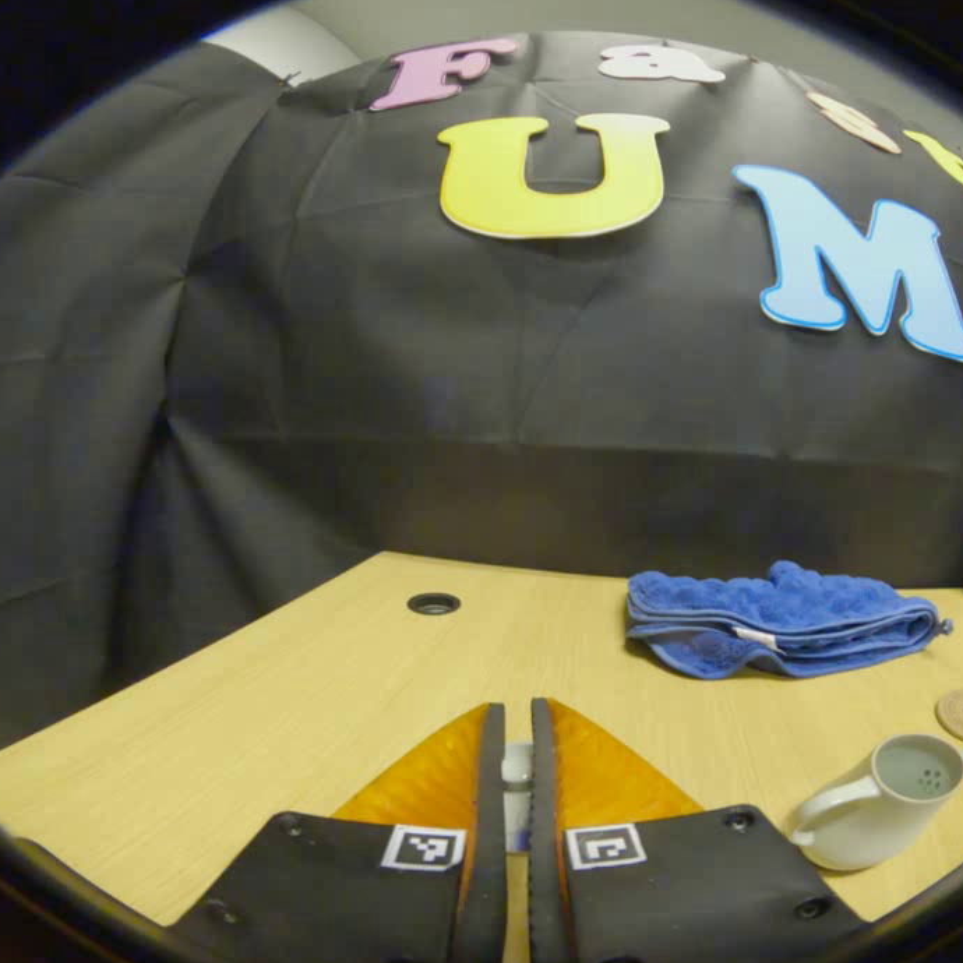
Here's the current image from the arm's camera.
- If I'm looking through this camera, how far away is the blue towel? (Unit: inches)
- 14.1 inches.
